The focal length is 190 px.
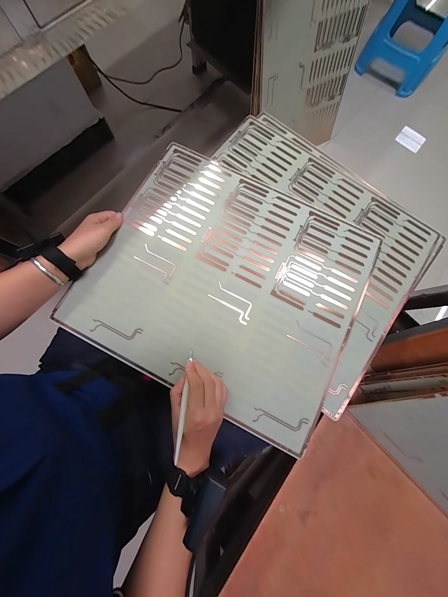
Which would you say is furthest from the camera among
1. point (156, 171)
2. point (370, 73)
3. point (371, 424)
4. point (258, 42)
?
point (370, 73)

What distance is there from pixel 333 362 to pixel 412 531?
1.463 feet

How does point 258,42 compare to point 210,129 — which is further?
point 210,129

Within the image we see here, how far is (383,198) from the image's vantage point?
0.418 m

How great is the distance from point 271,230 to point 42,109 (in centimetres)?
88.6

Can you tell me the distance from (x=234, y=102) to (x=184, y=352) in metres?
1.193

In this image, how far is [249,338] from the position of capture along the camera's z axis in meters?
0.343

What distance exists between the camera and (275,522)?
37.3 cm

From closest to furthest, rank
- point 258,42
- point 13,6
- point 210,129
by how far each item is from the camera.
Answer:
point 13,6 → point 258,42 → point 210,129

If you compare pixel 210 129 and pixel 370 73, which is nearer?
pixel 210 129

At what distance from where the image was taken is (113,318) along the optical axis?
345mm

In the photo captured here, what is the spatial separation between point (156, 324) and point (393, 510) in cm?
65.0

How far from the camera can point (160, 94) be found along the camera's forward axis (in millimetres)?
1099

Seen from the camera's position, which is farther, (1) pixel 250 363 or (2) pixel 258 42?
(2) pixel 258 42

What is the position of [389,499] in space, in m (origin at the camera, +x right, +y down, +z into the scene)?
(0.368, 0.446, 0.431)

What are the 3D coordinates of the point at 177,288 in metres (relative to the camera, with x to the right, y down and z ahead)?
(-0.087, -0.019, 0.359)

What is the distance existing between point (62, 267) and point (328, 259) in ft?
1.535

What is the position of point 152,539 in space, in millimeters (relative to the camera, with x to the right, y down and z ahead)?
(-88, 297, 239)

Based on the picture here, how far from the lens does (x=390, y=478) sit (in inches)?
17.38

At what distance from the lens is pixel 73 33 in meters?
0.349

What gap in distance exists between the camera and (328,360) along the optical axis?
0.336m

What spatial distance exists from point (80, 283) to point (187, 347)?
226mm

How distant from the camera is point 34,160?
76.2cm
